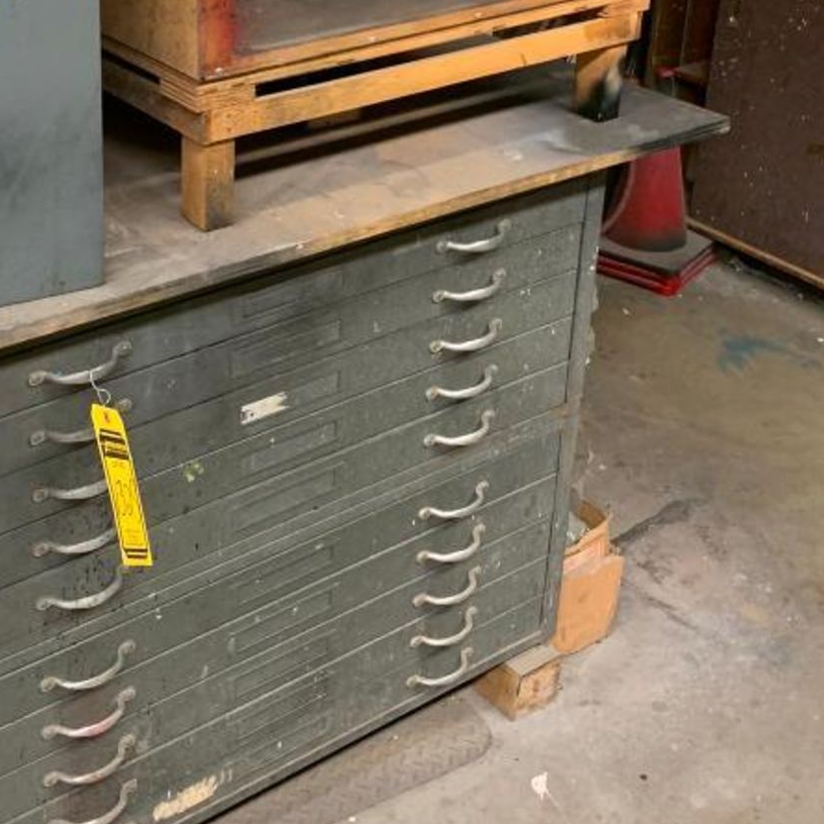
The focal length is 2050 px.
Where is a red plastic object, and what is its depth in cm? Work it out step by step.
Pixel: (652, 229)
Opposite edges: (650, 153), (654, 290)
Span in the image = sqrt((654 - 650)^2 + (290 - 153)^2) = 137 px
True span ≈ 21.4 cm
Distance from the camera = focal length * true span / span in the image = 2050 * 21.4 / 137 = 320.2 cm
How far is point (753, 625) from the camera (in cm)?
234.4
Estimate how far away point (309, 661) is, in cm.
199.2
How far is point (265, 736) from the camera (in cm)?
198.8
